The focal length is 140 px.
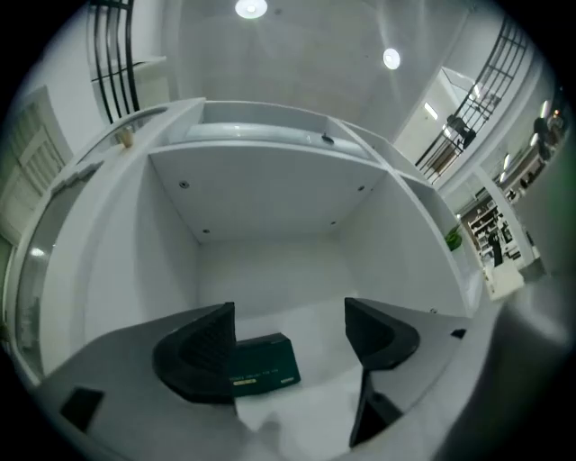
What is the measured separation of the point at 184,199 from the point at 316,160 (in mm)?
212

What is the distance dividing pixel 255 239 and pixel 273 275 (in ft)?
0.339

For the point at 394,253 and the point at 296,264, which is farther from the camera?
the point at 296,264

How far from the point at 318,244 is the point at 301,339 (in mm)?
243

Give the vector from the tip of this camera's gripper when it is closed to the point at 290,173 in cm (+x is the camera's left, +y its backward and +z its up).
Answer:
(0.8, -8.2, 14.3)

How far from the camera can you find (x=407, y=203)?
193 millimetres

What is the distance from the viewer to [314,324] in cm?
26.9

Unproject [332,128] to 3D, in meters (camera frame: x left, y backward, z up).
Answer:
(-0.133, -0.354, 0.331)

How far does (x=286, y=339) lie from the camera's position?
179mm

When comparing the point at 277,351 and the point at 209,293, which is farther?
the point at 209,293

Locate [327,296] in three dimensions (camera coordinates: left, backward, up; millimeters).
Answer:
(-90, -307, -154)

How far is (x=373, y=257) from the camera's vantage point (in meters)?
0.276

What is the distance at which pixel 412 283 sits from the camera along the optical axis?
0.615ft

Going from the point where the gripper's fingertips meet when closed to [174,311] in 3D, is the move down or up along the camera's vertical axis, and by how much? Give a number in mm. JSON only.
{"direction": "down", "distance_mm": 59}

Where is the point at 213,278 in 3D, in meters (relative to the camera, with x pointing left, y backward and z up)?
(0.168, -0.268, -0.100)

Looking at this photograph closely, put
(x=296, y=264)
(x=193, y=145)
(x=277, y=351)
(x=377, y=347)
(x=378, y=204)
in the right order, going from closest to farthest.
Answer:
(x=377, y=347) → (x=193, y=145) → (x=277, y=351) → (x=378, y=204) → (x=296, y=264)

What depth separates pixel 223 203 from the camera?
0.699 ft

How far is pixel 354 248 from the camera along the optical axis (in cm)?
33.6

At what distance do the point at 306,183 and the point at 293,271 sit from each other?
0.206 meters

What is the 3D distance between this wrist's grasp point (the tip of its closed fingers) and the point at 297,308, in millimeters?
205

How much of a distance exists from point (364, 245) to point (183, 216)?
38.9 centimetres

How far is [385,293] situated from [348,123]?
53.7cm

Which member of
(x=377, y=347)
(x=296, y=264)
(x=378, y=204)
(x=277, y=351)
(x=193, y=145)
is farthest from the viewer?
(x=296, y=264)

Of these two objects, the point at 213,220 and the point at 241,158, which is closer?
the point at 241,158

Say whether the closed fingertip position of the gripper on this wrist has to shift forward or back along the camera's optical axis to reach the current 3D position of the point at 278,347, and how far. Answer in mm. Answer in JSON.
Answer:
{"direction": "forward", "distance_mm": 58}

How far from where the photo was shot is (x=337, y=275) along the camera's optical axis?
343 mm

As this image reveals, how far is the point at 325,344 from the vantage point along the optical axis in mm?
251
